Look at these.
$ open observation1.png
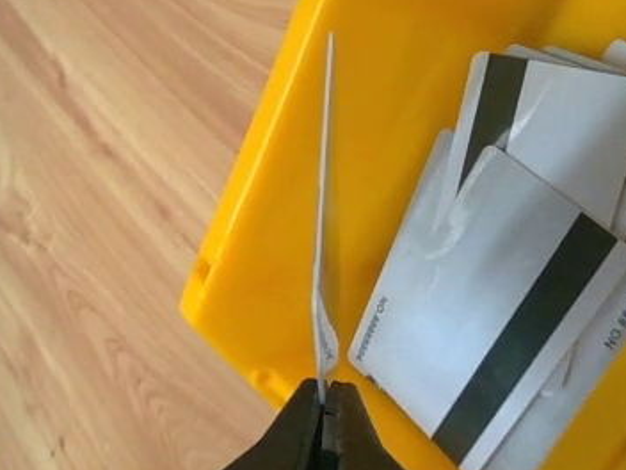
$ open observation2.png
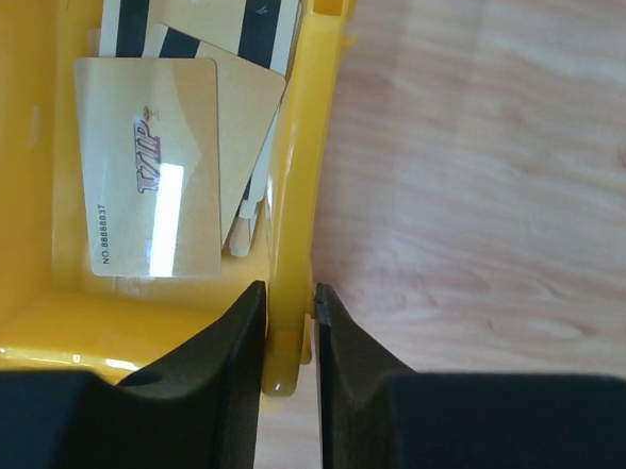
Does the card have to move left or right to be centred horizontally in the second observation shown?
Right
